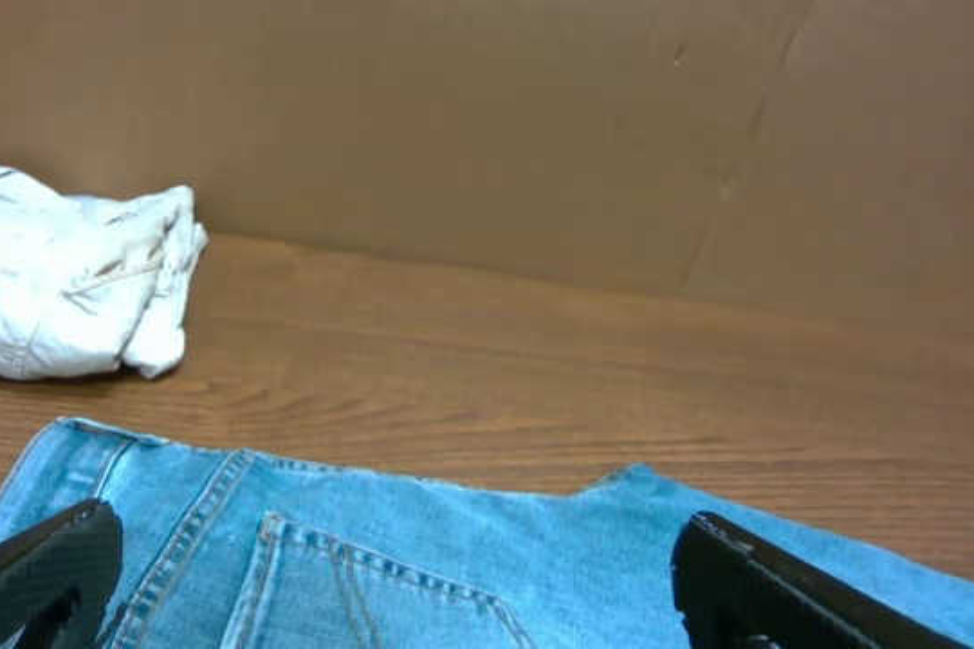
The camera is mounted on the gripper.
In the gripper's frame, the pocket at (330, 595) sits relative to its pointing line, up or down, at 0.145m down.
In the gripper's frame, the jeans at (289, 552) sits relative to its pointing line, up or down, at 0.141m down.
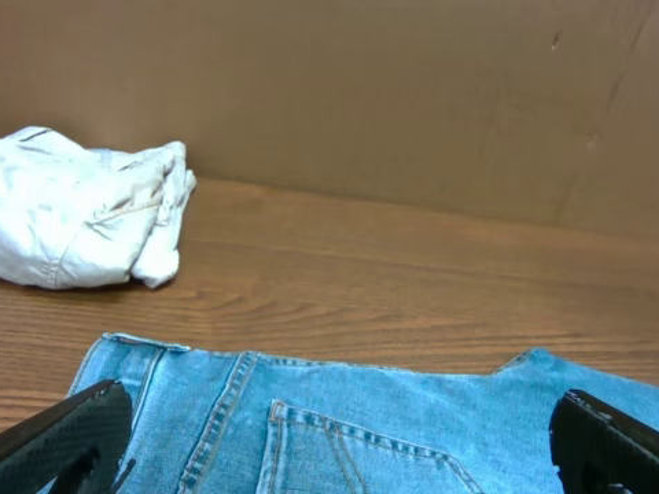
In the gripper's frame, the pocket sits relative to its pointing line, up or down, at 0.149m down.
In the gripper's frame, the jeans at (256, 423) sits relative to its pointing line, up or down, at 0.141m down.
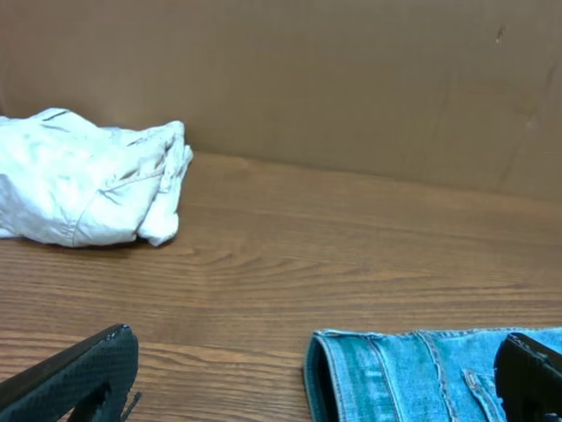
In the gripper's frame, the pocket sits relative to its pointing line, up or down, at 0.157m down.
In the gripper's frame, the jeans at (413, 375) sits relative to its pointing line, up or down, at 0.137m down.
